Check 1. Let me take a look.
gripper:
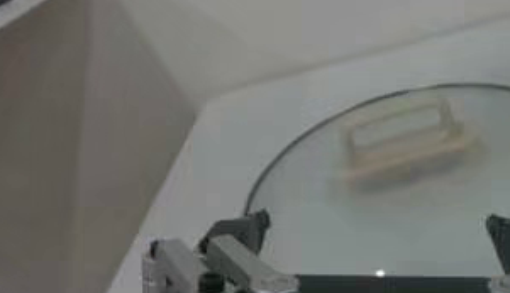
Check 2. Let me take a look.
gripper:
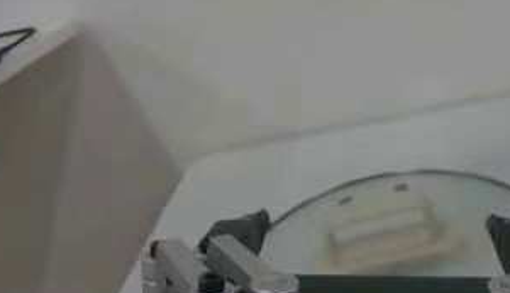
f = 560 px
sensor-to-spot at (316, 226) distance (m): 0.53
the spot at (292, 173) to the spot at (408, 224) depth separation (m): 0.22
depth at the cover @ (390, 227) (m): 0.42
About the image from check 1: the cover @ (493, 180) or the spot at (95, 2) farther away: spot at (95, 2)
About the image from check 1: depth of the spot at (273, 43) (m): 0.70
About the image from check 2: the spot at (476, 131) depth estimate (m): 0.58
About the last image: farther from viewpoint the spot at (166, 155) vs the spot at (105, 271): spot at (105, 271)
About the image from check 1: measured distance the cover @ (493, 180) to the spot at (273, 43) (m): 0.37
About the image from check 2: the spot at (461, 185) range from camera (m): 0.51
